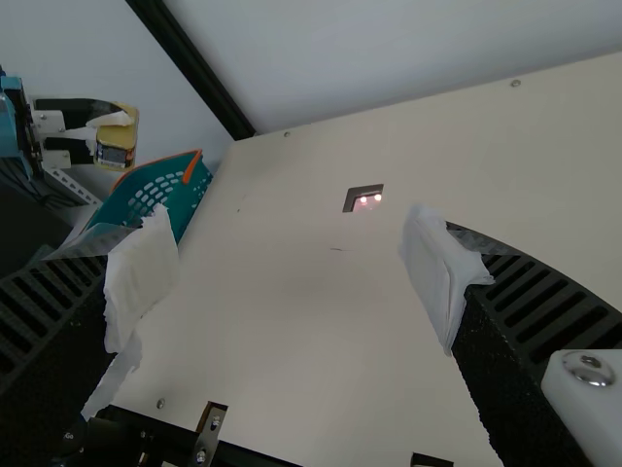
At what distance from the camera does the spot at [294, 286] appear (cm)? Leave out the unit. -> 56.6
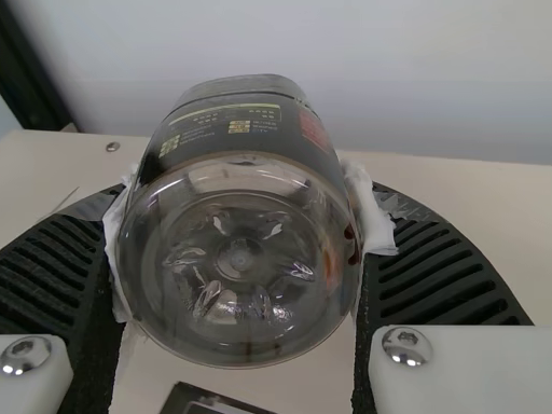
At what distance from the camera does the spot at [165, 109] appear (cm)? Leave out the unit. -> 43.8
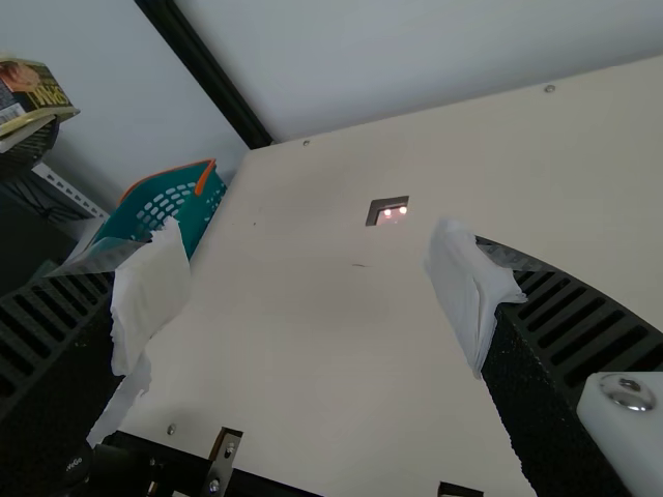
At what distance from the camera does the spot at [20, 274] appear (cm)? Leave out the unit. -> 109.3
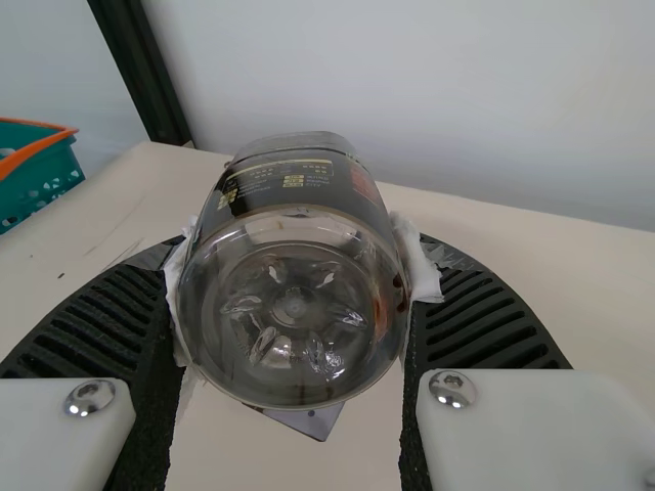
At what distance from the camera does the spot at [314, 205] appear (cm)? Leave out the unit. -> 9.1
